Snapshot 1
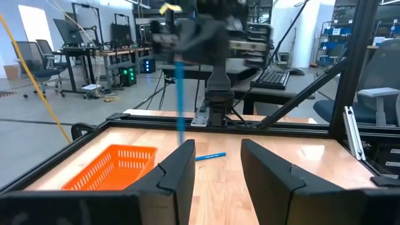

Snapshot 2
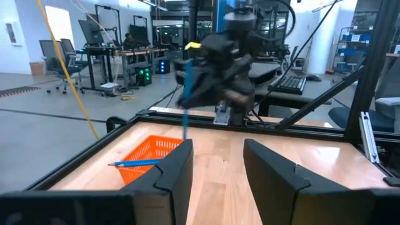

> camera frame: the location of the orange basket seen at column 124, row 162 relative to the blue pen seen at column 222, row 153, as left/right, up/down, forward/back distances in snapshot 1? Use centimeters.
22.9 left, 0.7 down, 6.6 back
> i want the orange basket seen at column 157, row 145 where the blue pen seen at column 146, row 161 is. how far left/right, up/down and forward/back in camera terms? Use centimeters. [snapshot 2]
0.6 left, 2.2 down, 8.4 back
